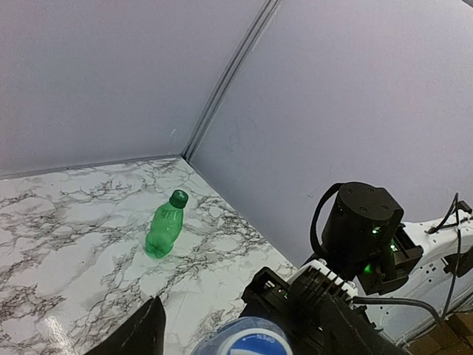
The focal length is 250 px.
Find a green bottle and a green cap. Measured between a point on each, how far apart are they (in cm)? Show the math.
Green bottle: at (163, 231), depth ≈ 45.3 cm
Green cap: at (179, 197), depth ≈ 42.8 cm
Gap in the image plane ≈ 7.6 cm
Depth gap = 45.3 − 42.8 = 2.5 cm
Distance = √(gap in the image plane² + depth gap²) = √(7.6² + 2.5²) = 8.0 cm
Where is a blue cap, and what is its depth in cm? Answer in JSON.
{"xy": [248, 342], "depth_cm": 11.6}
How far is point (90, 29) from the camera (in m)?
0.381
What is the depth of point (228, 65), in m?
0.772
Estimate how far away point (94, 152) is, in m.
0.604
